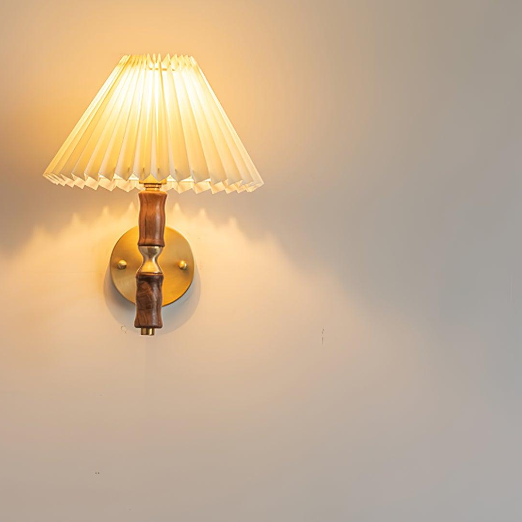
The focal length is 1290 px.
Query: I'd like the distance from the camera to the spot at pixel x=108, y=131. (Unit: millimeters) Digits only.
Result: 1337
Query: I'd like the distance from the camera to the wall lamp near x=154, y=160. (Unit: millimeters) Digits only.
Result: 1328
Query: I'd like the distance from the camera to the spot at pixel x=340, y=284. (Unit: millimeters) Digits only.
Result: 1448
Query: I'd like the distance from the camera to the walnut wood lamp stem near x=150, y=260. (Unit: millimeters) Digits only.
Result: 1386
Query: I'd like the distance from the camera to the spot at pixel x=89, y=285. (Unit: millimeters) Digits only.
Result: 1449
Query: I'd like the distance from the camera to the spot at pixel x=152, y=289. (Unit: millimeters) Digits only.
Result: 1385
